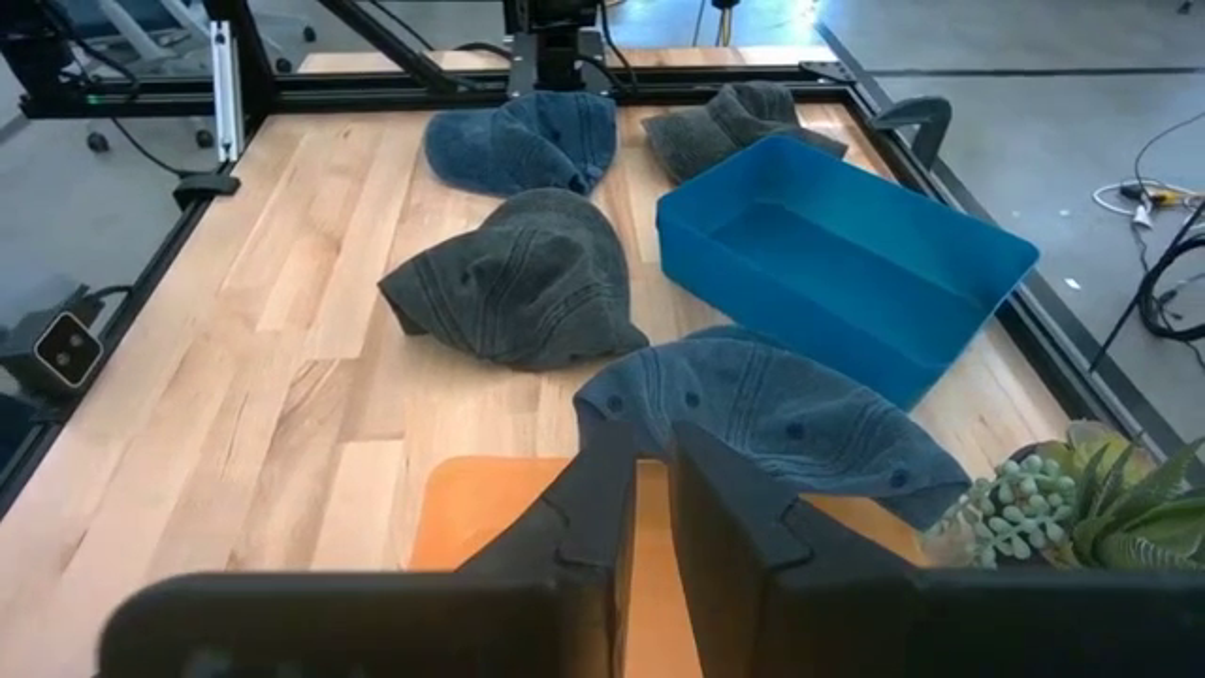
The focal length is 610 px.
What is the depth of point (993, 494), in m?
0.332
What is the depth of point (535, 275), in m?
0.466
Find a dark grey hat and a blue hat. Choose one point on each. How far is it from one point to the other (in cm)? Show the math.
Dark grey hat: pixel (697, 134), depth ≈ 64.4 cm
Blue hat: pixel (533, 144), depth ≈ 58.7 cm
Offset across the image ≈ 16.9 cm
Depth offset = 64.4 - 58.7 = 5.7 cm
Total distance = √(offset across the image² + depth offset²) = √(16.9² + 5.7²) = 17.8 cm
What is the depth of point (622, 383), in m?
0.328
